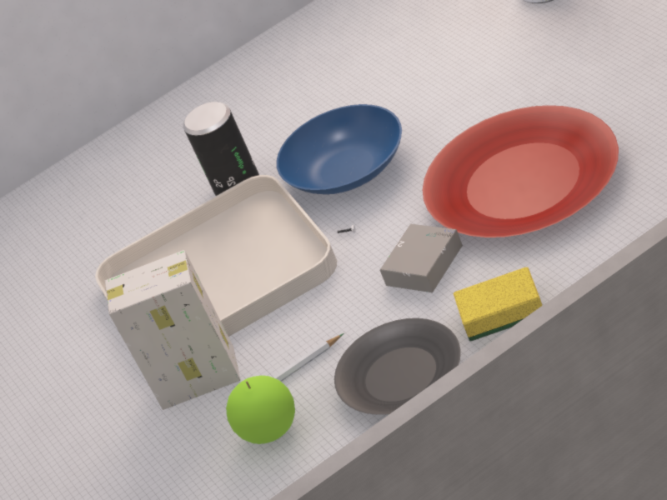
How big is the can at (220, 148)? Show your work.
Real size: about 11.3 cm
Edges: (200, 106), (237, 184)
Size in pixels = sqrt((237 - 200)^2 + (184 - 106)^2) = 86 px
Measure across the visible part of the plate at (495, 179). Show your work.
Real size: about 24.6 cm
Edges: (425, 203), (616, 139)
Size in pixels = sqrt((616 - 425)^2 + (203 - 139)^2) = 201 px
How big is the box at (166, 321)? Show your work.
Real size: about 17.3 cm
Edges: (139, 267), (203, 394)
Size in pixels = sqrt((203 - 139)^2 + (394 - 267)^2) = 142 px
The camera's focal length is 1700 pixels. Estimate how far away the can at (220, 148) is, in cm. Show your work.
Depth = focal length * real size / size in pixels = 1700 * 11.3 / 86 = 223.4 cm
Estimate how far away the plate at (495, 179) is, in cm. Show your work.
Depth = focal length * real size / size in pixels = 1700 * 24.6 / 201 = 208.1 cm
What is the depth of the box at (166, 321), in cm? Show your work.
Depth = focal length * real size / size in pixels = 1700 * 17.3 / 142 = 207.1 cm
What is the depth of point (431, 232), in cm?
204.1
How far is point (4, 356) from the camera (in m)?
2.175
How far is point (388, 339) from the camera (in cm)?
195.0
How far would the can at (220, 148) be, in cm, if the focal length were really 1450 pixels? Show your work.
Depth = focal length * real size / size in pixels = 1450 * 11.3 / 86 = 190.5 cm
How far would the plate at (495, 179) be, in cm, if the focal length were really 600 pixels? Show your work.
Depth = focal length * real size / size in pixels = 600 * 24.6 / 201 = 73.4 cm
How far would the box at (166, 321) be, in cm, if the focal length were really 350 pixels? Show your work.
Depth = focal length * real size / size in pixels = 350 * 17.3 / 142 = 42.6 cm
